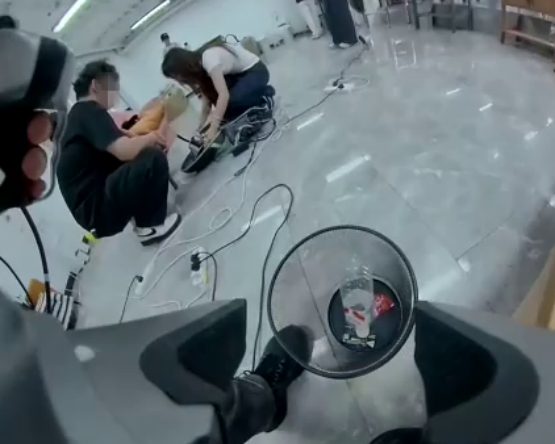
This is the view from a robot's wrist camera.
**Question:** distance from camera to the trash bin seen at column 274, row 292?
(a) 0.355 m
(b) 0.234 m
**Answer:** a

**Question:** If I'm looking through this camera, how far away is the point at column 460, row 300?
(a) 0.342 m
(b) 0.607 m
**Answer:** a

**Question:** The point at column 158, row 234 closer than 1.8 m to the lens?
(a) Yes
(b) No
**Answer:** a

